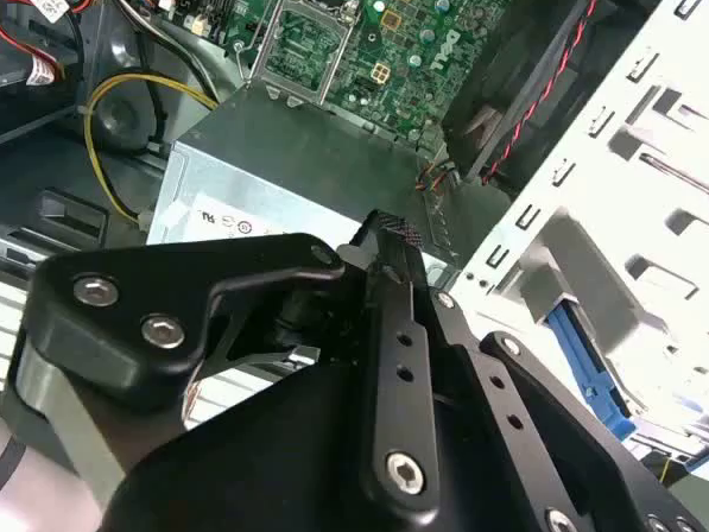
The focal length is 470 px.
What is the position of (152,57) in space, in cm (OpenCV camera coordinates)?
(-13.8, -14.3, 32.2)

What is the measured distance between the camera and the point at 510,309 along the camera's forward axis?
0.434m

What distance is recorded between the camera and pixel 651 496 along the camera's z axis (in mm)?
82

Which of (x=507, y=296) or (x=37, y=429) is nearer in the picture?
(x=37, y=429)

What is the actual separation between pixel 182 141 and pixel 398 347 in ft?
0.514

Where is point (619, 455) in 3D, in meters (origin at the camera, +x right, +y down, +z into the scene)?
(0.051, 0.037, 0.090)

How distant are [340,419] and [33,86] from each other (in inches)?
11.91

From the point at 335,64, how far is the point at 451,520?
295mm

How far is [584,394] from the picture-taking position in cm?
31.4

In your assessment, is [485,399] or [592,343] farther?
[592,343]

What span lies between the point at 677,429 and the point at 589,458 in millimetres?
258

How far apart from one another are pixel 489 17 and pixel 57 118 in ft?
0.954

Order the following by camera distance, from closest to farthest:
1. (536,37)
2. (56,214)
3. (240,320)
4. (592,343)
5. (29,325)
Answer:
(29,325), (240,320), (536,37), (56,214), (592,343)

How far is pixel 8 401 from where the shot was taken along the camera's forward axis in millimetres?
78

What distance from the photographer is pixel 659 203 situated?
1.197ft

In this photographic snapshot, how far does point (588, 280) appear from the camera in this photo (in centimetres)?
31.9

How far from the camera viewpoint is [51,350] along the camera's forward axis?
0.068m

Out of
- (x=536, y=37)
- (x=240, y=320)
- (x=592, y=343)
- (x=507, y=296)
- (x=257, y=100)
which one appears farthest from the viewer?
(x=507, y=296)

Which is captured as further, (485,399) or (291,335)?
(291,335)

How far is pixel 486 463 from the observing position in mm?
78

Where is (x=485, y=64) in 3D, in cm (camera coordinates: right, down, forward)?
(6.9, -10.7, 24.9)

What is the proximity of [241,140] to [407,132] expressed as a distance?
14.4cm

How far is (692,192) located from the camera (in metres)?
0.359
